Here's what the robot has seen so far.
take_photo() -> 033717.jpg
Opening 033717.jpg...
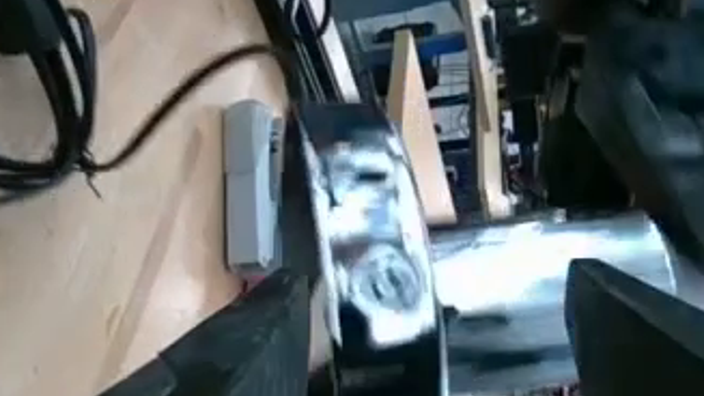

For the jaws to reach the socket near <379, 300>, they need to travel 0.3 in left, 0.3 in down and 0.5 in forward.
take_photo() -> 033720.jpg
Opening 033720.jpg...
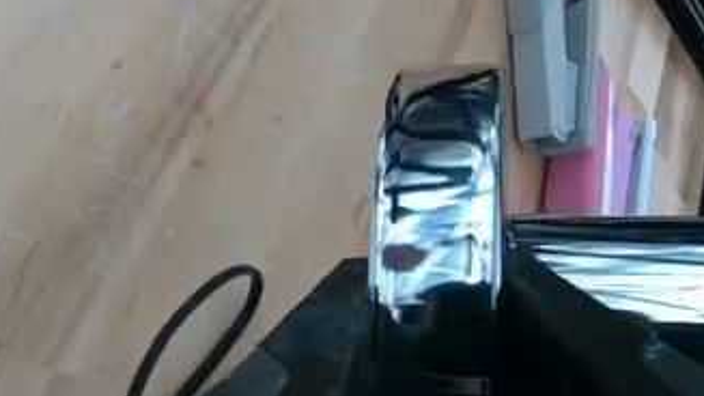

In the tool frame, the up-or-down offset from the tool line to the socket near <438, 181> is 0.9 in up.
